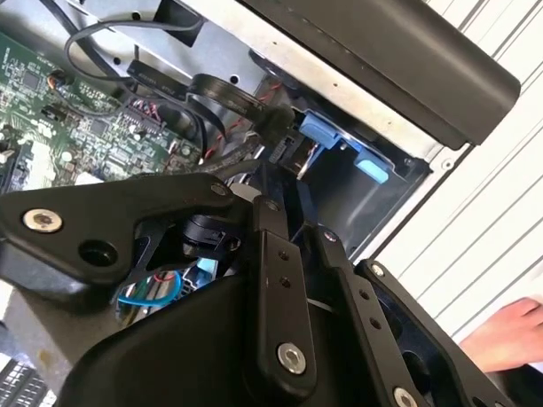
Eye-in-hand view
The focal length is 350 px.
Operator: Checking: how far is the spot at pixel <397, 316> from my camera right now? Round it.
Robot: about 11 cm
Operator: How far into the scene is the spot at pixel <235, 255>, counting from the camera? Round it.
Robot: about 12 cm
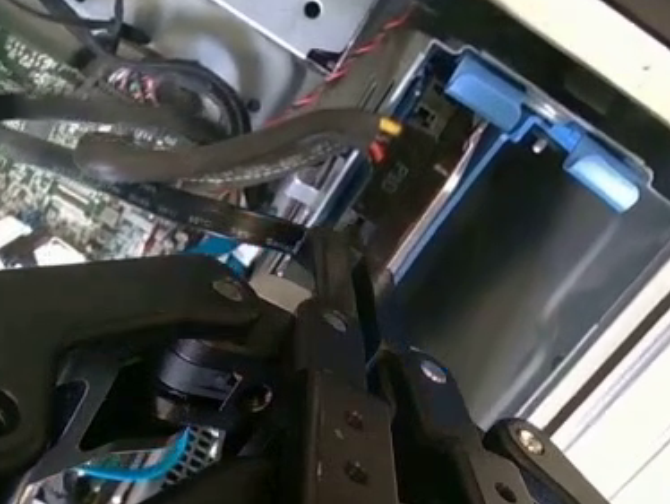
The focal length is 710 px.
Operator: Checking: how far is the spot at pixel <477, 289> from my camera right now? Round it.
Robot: about 25 cm
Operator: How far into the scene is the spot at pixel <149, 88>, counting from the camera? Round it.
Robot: about 29 cm
